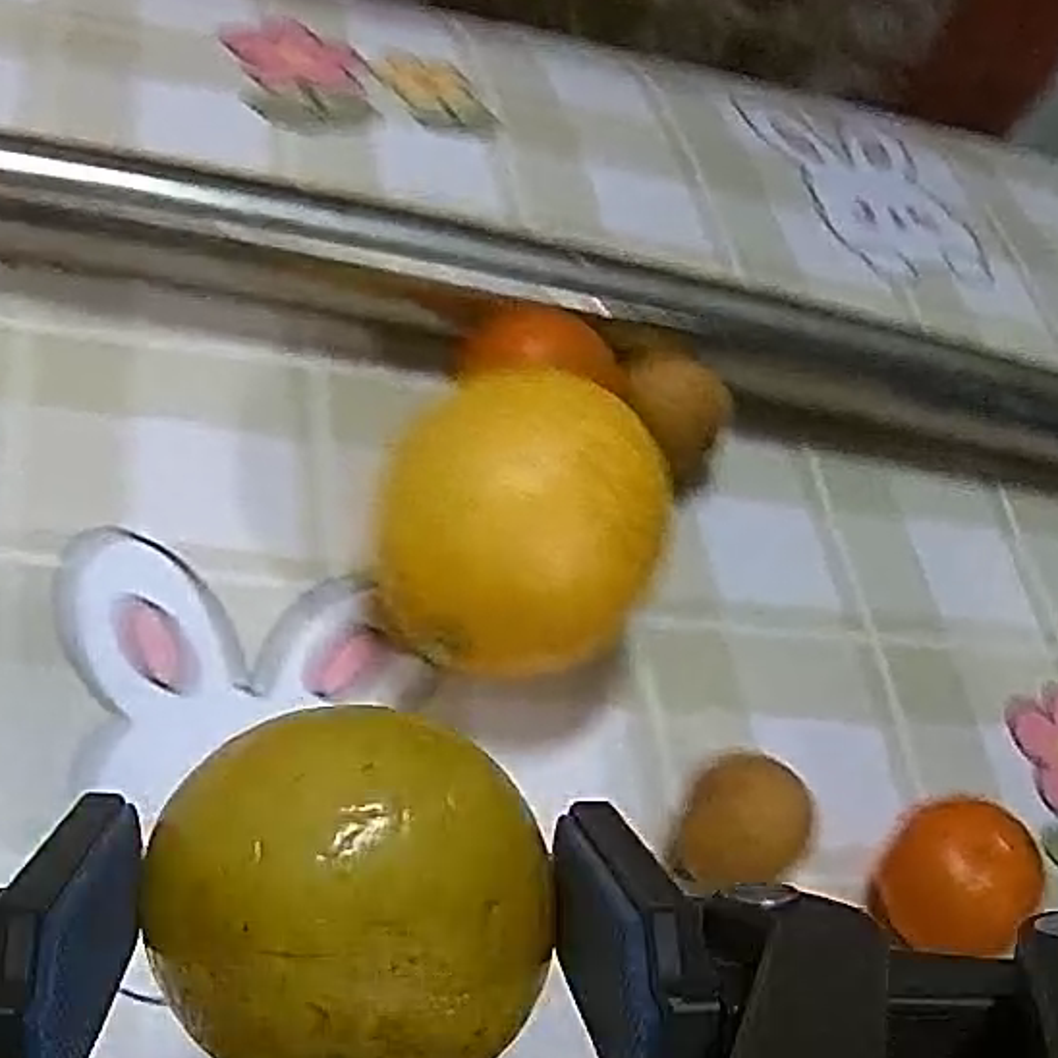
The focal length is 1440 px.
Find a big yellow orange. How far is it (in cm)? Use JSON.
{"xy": [520, 512], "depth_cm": 25.3}
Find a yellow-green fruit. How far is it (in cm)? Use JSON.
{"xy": [348, 914], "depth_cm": 12.9}
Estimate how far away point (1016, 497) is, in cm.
37.6
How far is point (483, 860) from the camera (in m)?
0.134
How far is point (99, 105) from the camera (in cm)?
36.6
